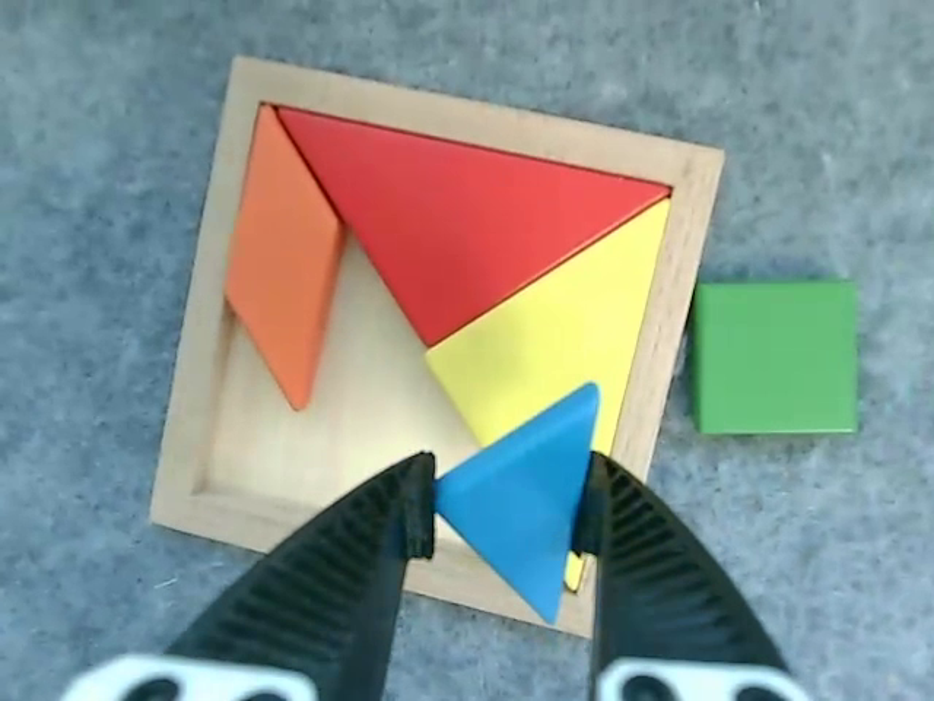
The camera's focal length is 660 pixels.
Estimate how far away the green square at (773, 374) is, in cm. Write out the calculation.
Real span ≈ 3.5 cm
Edges: (772, 282), (775, 432)
Apparent span = sqrt((775 - 772)^2 + (432 - 282)^2) = 150 px
Distance from the camera = focal length * real span / apparent span = 660 * 3.5 / 150 = 15.4 cm
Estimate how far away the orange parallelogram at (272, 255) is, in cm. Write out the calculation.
Real span ≈ 2.7 cm
Edges: (230, 246), (337, 269)
Apparent span = sqrt((337 - 230)^2 + (269 - 246)^2) = 109 px
Distance from the camera = focal length * real span / apparent span = 660 * 2.7 / 109 = 16.3 cm
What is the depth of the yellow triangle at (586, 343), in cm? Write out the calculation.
Real span ≈ 3.5 cm
Edges: (543, 276), (622, 399)
Apparent span = sqrt((622 - 543)^2 + (399 - 276)^2) = 146 px
Distance from the camera = focal length * real span / apparent span = 660 * 3.5 / 146 = 15.8 cm
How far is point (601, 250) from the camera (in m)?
0.16
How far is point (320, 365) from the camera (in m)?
0.17
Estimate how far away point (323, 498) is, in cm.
17.4
